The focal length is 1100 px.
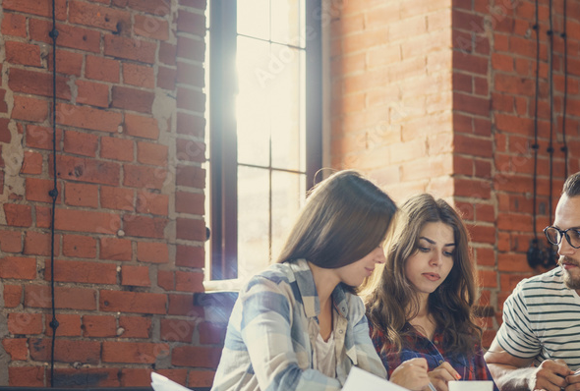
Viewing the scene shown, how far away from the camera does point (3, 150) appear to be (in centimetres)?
284

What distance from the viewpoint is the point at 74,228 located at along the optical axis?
2959 millimetres

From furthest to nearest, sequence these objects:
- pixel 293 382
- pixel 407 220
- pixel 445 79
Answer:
pixel 445 79, pixel 407 220, pixel 293 382

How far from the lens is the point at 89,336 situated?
297 cm

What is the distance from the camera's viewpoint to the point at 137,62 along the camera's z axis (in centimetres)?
312

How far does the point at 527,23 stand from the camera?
423 centimetres

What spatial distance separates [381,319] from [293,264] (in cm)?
47

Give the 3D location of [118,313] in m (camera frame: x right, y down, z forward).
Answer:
(-0.48, 0.33, 3.03)

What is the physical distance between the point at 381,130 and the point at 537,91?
0.62 metres

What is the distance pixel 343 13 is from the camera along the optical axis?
14.1 feet

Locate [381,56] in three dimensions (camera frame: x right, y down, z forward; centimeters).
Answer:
(35, -52, 415)

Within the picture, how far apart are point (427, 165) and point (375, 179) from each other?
0.24 metres

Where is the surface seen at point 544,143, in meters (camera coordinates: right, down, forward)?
(0.97, -0.20, 4.23)

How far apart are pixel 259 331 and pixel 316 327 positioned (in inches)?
11.4

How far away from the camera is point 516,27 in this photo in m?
4.19

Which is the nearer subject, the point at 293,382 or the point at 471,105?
the point at 293,382

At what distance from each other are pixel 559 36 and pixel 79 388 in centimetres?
243

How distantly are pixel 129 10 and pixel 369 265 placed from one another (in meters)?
1.21

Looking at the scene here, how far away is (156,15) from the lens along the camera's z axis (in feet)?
10.4

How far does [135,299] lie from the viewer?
10.1 ft

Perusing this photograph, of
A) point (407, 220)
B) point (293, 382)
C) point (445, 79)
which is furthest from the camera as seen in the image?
point (445, 79)

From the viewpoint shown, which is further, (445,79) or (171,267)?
(445,79)

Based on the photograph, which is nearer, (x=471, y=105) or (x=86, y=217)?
(x=86, y=217)
